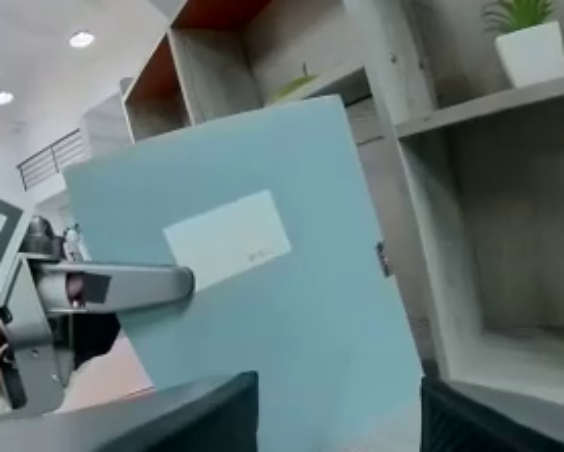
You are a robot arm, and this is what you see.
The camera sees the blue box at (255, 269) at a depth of 9.5 in.
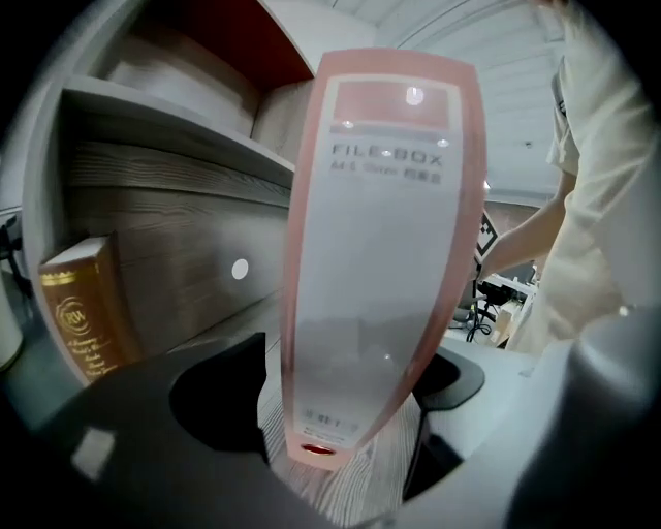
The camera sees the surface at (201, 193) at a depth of 8.3 in.
